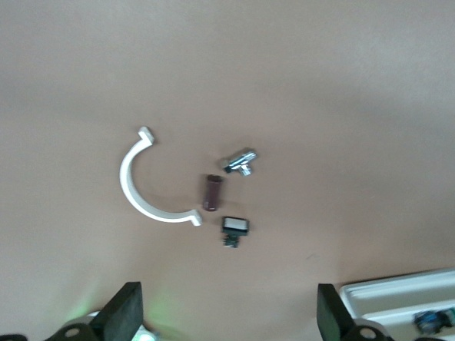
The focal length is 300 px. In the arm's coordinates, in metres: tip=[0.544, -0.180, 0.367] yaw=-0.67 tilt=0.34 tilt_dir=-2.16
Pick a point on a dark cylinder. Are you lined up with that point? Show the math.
Dark cylinder: at (214, 180)
Going straight down, the gripper lands at: (234, 134)
Error right in the picture ≈ -0.038 m
Error up in the picture ≈ -0.076 m
Picture right, in the arm's axes = (cos(yaw), sin(yaw)) = (cos(-0.67), sin(-0.67)) = (0.784, -0.621)
Picture up, in the arm's axes = (-sin(yaw), cos(yaw)) = (0.621, 0.784)
Move = error right × picture right + error up × picture up = -0.038 × (0.784, -0.621) + (-0.076) × (0.621, 0.784) = (-0.077, -0.036) m
Target = tip + move = (0.544, -0.180) + (-0.077, -0.036) = (0.467, -0.216) m
Distance to move = √((-0.077)² + (-0.036)²) = 0.085 m
Lined up (within 0.02 m)? 0.085 ≥ 0.02, so no
